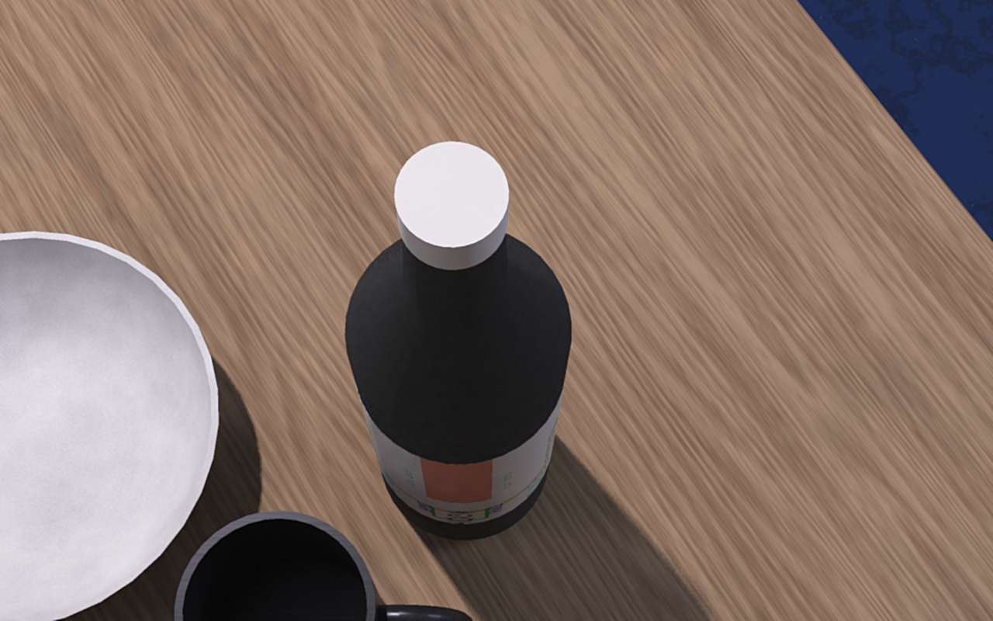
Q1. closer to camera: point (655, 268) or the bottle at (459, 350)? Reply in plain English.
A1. Should be the bottle at (459, 350).

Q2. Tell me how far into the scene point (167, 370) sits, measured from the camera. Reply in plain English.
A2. Looks like 676 mm.

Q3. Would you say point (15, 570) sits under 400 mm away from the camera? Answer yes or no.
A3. No

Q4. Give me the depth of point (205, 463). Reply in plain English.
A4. The depth is 636 mm.

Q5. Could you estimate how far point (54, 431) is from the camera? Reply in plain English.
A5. 682 mm from the camera.

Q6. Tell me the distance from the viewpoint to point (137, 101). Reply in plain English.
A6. It's 739 mm away.

